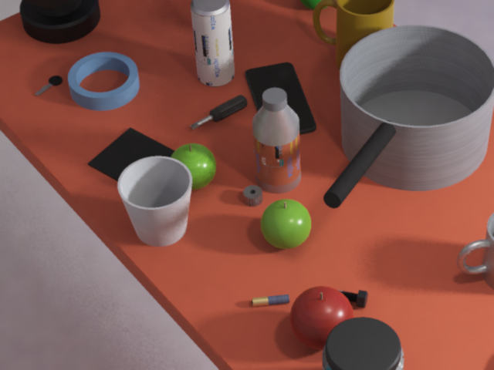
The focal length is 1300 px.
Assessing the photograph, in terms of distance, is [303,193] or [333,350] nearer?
[333,350]

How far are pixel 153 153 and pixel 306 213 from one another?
26.0 cm

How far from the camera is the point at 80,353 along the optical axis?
2.36m

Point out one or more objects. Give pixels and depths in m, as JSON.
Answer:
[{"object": "key", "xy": [52, 82], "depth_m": 1.847}, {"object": "can", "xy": [213, 42], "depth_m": 1.764}]

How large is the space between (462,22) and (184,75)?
50.49 inches

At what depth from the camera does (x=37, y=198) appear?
103.99 inches

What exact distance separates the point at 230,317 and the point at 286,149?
22.9cm

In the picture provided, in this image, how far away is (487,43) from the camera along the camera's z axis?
2.91m

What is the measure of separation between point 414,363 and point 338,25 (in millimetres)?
527

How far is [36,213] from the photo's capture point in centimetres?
261.1

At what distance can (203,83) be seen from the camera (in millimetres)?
1827

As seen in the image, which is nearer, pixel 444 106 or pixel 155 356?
pixel 444 106

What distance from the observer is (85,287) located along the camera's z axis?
2469mm

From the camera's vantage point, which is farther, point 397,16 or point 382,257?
point 397,16

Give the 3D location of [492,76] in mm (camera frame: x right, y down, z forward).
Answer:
(315, -139, 1666)

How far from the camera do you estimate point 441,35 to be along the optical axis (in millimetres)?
1719

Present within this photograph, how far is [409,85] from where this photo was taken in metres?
1.79

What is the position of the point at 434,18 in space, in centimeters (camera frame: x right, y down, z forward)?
(43.3, -38.5, 298.5)
